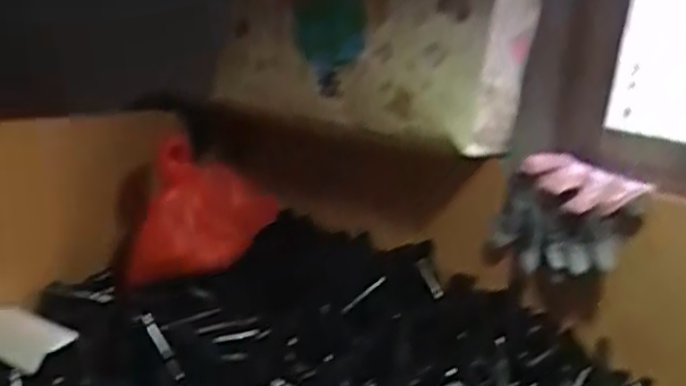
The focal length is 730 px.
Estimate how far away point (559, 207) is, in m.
0.685
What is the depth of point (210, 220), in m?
0.699
